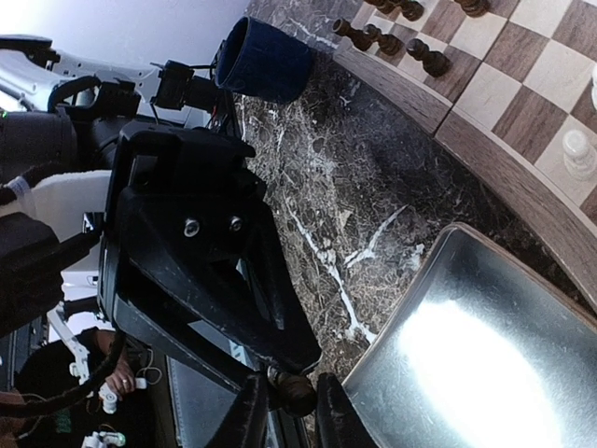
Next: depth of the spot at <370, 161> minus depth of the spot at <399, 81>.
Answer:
5.2 centimetres
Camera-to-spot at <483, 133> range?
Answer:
13.8 centimetres
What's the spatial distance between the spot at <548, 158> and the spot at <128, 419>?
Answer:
105.3 centimetres
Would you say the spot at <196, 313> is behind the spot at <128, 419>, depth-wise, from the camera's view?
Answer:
no
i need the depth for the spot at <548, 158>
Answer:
10.8 centimetres
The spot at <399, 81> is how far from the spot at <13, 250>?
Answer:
22.1 centimetres
